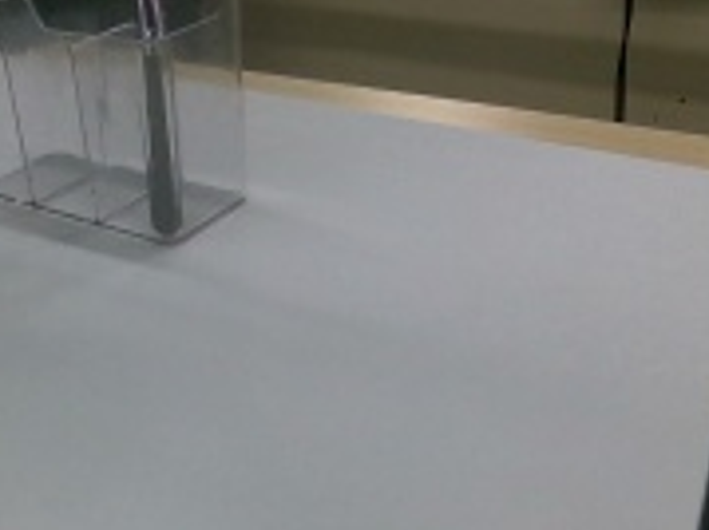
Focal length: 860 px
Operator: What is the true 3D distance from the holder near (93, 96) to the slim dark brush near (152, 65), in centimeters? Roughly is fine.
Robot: approx. 3 cm
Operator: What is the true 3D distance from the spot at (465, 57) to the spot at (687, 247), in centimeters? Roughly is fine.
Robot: approx. 129 cm
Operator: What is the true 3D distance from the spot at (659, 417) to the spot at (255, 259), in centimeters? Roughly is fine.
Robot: approx. 16 cm
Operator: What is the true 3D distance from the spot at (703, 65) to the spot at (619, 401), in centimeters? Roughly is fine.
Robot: approx. 131 cm
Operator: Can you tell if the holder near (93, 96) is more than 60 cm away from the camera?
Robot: no
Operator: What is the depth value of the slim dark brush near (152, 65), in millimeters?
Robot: approx. 319 mm
